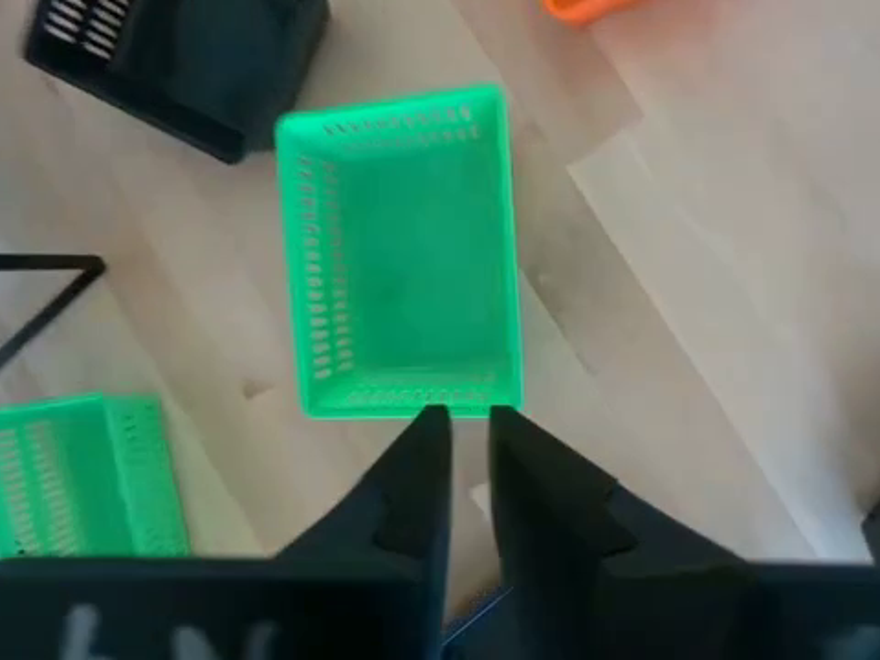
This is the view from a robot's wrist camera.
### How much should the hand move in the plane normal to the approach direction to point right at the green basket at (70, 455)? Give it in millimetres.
left by 244 mm, down by 168 mm

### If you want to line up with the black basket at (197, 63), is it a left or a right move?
left

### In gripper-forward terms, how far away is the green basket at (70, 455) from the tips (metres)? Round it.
0.25 m

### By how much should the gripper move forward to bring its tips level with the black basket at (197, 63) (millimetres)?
294 mm

